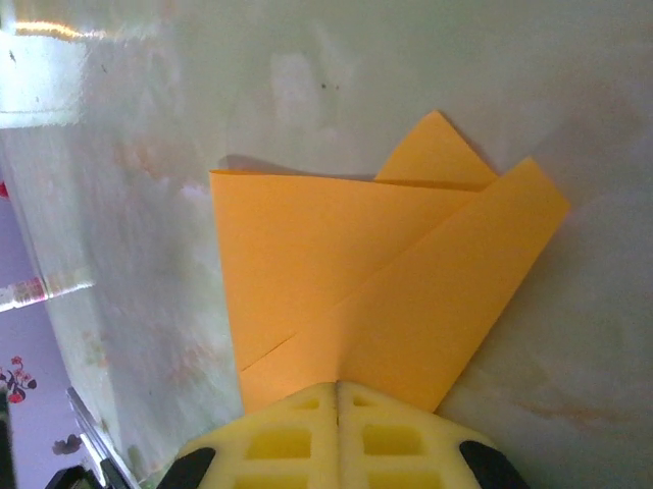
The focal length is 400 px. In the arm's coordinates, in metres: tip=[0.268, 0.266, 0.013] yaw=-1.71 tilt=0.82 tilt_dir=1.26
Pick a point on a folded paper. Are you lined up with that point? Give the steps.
Folded paper: pixel (347, 276)
Going straight down, the gripper lands at: (345, 395)
Error right in the image ≈ 0.003 m
Error up in the image ≈ 0.033 m
Image right, in the arm's axes = (cos(yaw), sin(yaw)) = (cos(-1.71), sin(-1.71)) = (-0.139, -0.990)
Image up, in the arm's axes = (-sin(yaw), cos(yaw)) = (0.990, -0.139)
Move = error right × image right + error up × image up = 0.003 × (-0.139, -0.990) + 0.033 × (0.990, -0.139) = (0.032, -0.008) m
Target = tip + move = (0.268, 0.266) + (0.032, -0.008) = (0.300, 0.258) m
Length of the move = √(0.032² + (-0.008)²) = 0.033 m
Lined up (within 0.02 m)? 0.033 ≥ 0.02, so no
